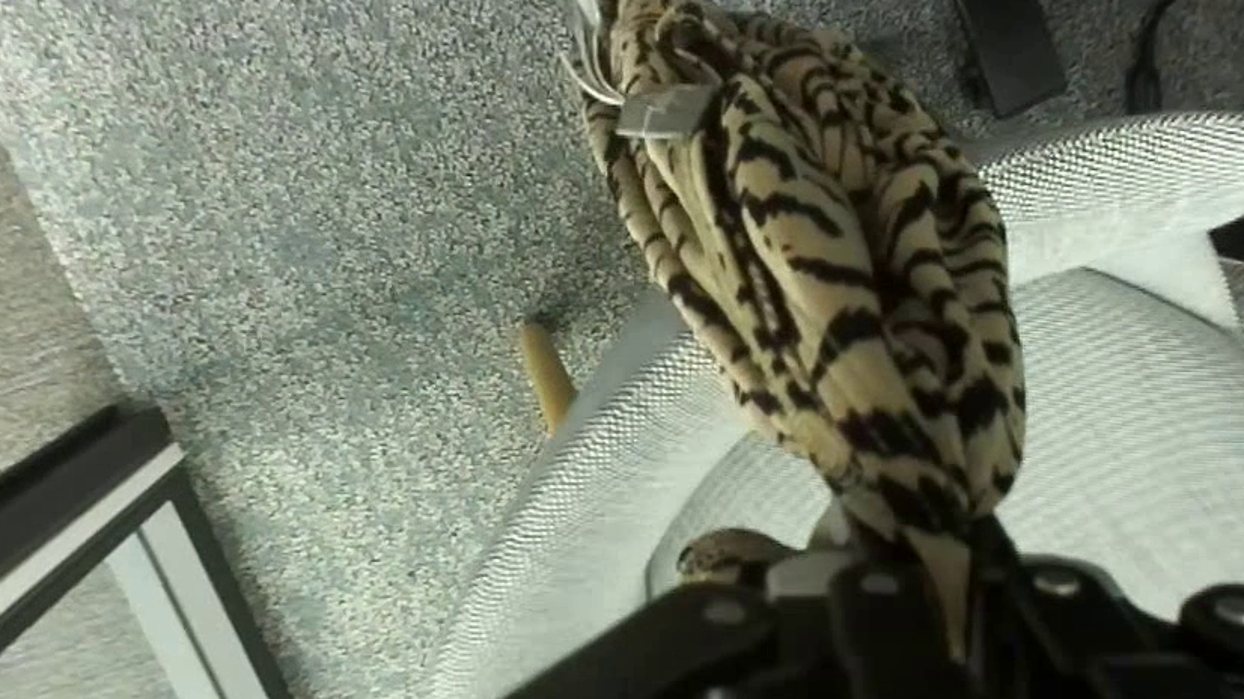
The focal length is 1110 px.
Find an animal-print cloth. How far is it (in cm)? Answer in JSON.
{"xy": [811, 219], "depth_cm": 16.5}
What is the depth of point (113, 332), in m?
1.158
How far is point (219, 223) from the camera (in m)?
1.134
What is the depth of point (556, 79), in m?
1.109
